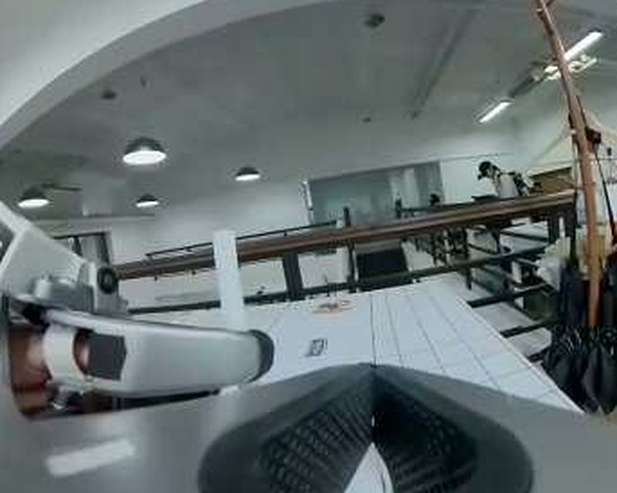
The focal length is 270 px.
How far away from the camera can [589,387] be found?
1.391 feet

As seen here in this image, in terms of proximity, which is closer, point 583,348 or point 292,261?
point 583,348

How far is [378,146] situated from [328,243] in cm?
450.6

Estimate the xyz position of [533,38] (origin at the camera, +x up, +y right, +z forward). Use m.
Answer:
(3.151, 3.163, 2.488)

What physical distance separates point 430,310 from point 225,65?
4.26 m

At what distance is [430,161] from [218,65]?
13.421 ft

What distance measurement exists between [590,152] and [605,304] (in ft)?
1.50

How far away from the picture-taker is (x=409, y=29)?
2850mm

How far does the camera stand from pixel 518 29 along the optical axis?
2.40 metres

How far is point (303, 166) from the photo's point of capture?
16.759 feet

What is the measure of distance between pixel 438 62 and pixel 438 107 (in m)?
1.28

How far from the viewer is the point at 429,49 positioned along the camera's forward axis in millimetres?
3264

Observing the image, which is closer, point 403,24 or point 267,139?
point 403,24

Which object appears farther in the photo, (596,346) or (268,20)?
(268,20)

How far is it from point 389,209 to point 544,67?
3625 mm

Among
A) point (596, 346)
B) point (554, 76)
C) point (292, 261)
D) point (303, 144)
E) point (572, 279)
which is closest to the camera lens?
point (596, 346)

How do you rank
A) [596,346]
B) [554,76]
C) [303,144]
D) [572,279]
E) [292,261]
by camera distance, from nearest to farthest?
[596,346]
[572,279]
[292,261]
[554,76]
[303,144]

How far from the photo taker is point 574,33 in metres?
2.00

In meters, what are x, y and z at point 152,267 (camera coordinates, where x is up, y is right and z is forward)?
(-0.099, -0.732, 1.243)

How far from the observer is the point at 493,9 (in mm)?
2151

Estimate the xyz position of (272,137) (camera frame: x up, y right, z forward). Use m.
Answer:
(2.081, -0.744, 5.109)

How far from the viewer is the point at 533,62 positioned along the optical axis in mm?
2994

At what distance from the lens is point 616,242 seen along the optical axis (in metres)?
0.47
